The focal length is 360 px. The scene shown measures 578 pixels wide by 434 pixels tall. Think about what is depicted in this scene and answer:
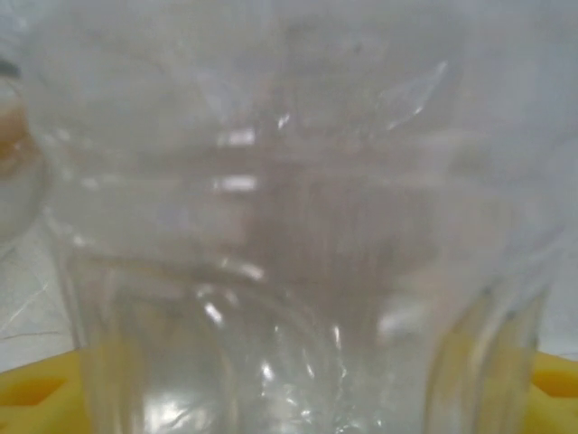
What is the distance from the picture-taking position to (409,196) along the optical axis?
0.095 metres

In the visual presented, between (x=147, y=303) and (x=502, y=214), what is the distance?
0.099m

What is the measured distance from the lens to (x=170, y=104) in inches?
3.35

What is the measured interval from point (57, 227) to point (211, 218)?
0.037 m

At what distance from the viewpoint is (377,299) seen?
99 millimetres

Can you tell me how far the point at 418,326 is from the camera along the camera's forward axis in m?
0.100

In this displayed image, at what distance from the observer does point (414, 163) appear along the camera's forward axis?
0.093m

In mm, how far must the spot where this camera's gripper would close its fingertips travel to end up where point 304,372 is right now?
8

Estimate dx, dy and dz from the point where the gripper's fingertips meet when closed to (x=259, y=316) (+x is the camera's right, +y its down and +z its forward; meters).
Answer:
(-0.008, -0.009, 0.002)

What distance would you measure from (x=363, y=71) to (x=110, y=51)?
2.39 inches

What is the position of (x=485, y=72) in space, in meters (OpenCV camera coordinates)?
(0.052, -0.038, 0.092)

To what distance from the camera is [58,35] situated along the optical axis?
81 millimetres

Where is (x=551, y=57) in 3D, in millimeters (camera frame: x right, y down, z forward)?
(70, -42, 93)

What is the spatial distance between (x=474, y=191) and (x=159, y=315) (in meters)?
0.090

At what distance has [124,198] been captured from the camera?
88 mm

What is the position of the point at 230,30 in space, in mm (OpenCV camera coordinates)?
(-13, -45, 84)

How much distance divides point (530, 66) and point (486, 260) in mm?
53

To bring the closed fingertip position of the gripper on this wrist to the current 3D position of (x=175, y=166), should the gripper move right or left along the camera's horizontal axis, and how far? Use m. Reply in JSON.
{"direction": "left", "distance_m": 0.029}

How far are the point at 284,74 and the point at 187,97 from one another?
0.080 ft

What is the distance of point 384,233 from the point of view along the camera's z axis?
0.096m

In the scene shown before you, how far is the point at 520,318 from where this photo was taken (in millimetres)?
103
